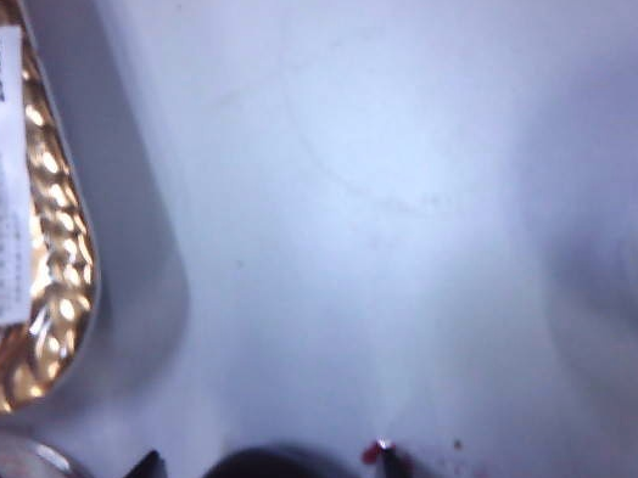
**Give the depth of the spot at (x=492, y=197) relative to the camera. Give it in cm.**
approx. 10.1 cm

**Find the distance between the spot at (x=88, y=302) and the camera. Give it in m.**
approx. 0.105 m

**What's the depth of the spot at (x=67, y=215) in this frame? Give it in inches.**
approx. 4.3 in

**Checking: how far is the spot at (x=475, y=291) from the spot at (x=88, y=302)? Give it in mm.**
approx. 72 mm

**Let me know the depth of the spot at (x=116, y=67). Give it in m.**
approx. 0.134 m

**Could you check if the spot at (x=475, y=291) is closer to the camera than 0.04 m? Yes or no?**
no

